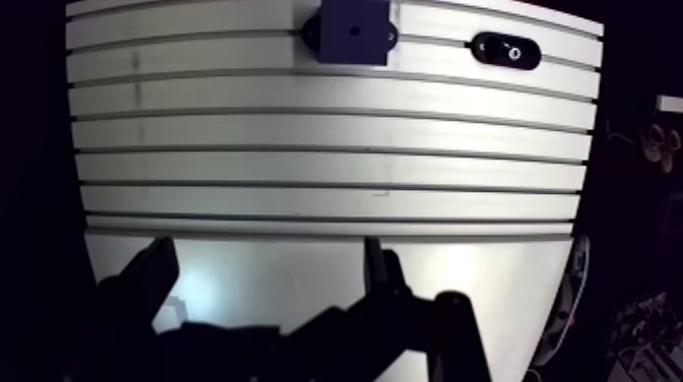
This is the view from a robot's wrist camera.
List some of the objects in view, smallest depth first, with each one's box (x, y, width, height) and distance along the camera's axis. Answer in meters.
dark blue square block: [318, 0, 79, 66]; 0.393 m
black oval plastic part: [471, 33, 71, 37]; 0.440 m

